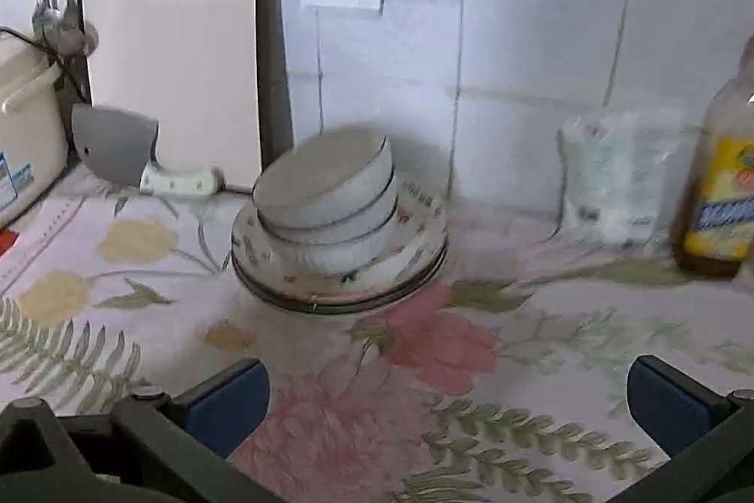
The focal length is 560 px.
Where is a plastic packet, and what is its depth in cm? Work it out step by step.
Position in the image: (616, 154)
Edge pixels: (620, 246), (622, 112)
Span in the image = √((622 - 620)² + (246 - 112)²) = 134 px
Physical span ≈ 13.5 cm
Distance from the camera = focal length · physical span / span in the image = 560 · 13.5 / 134 = 56.4 cm
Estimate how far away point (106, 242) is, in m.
0.541
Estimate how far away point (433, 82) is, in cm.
56.2
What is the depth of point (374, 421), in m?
0.403
